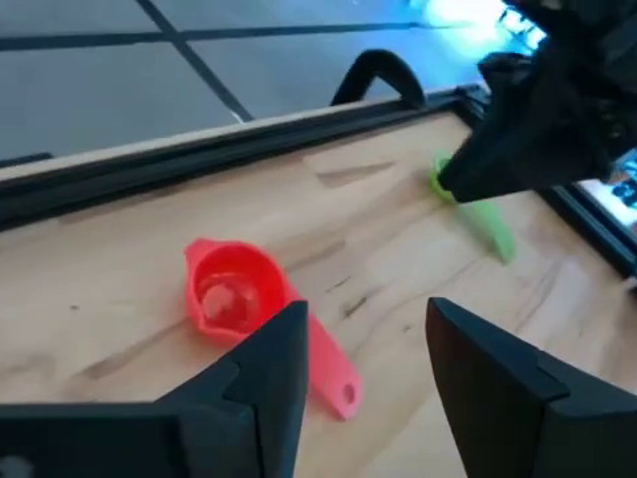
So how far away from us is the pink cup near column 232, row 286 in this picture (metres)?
Approx. 0.279 metres.
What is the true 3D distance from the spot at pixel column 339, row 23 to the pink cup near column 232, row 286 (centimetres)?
Approx. 286.9 centimetres.
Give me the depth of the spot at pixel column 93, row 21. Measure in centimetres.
Approx. 181.0 centimetres.
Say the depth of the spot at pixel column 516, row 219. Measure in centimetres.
Approx. 52.6 centimetres.
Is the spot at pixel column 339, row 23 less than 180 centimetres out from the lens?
No.
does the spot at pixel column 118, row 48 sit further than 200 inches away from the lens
No.
